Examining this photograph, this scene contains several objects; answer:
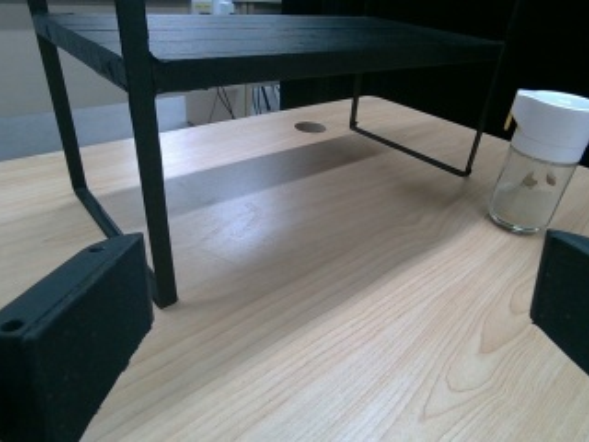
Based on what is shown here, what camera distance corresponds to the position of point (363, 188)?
1.713 feet

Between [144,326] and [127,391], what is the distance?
7.44 inches

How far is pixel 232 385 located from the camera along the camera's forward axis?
255 millimetres

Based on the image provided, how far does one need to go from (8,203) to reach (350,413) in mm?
395

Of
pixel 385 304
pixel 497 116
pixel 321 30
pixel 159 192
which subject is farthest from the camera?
pixel 497 116

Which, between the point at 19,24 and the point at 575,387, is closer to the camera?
the point at 575,387

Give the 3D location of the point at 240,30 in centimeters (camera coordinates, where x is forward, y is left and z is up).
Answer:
(35.9, 4.9, 17.1)

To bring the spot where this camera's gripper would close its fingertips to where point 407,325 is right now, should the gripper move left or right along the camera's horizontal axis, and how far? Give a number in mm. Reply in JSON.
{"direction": "right", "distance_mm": 79}

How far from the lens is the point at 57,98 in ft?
1.230

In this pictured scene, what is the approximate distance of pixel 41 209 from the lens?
1.346 feet

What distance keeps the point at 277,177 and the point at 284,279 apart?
0.208 metres

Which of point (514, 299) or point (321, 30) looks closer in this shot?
point (514, 299)

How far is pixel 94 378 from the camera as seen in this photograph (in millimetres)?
71

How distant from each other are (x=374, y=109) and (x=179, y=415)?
0.762 m

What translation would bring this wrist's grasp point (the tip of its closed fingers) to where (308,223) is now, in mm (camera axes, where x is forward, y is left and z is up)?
(321, -4, 5)

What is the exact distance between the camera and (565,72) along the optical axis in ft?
2.759

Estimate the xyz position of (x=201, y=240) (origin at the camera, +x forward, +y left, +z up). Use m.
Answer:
(0.389, 0.090, -0.019)

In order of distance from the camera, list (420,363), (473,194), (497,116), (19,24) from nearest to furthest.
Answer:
(420,363), (473,194), (497,116), (19,24)

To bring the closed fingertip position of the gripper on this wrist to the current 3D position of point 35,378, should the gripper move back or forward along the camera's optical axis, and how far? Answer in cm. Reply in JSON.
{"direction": "back", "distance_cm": 5.6}

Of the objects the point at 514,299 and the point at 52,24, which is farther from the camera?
the point at 514,299

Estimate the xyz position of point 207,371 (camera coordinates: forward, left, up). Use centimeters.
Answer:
(26.2, 5.7, -9.8)

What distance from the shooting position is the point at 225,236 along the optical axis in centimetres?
39.9

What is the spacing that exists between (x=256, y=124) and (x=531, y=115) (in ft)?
1.432

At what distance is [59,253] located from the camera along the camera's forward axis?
0.353 metres

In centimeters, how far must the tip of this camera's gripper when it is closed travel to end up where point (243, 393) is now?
17.6

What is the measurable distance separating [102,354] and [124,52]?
17.7 centimetres

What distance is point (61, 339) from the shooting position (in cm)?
6.2
